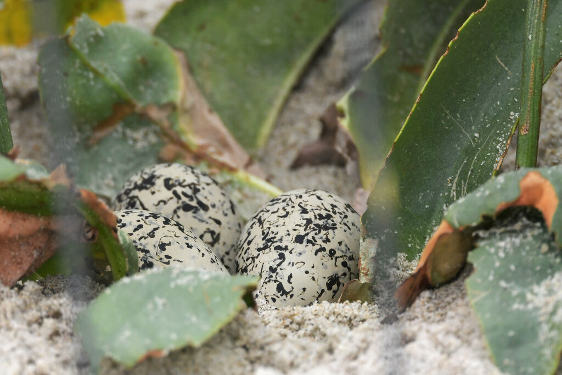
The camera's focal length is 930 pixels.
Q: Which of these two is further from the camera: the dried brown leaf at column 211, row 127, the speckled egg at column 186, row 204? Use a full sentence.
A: Between the dried brown leaf at column 211, row 127 and the speckled egg at column 186, row 204, the one lying at greater depth is the dried brown leaf.
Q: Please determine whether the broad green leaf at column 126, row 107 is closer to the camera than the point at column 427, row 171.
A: nope
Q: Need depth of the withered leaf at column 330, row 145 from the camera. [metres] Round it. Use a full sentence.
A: The distance between the lens and the withered leaf at column 330, row 145 is 0.26 metres.
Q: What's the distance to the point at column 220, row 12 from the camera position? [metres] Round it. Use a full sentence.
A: The range from the camera to the point at column 220, row 12 is 0.26 metres.
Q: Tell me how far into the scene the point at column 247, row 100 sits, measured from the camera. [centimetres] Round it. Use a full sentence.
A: In this image, the depth of the point at column 247, row 100 is roughly 26 centimetres.
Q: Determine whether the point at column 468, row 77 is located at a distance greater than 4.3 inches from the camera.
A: yep
